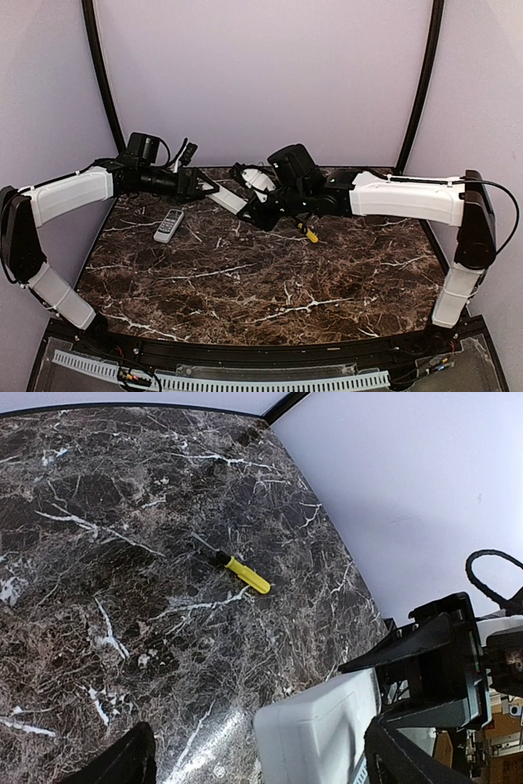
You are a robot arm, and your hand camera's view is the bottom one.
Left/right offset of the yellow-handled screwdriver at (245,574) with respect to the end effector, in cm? 1.7 cm left
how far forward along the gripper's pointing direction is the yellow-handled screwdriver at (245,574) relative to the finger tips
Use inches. 12.5 in
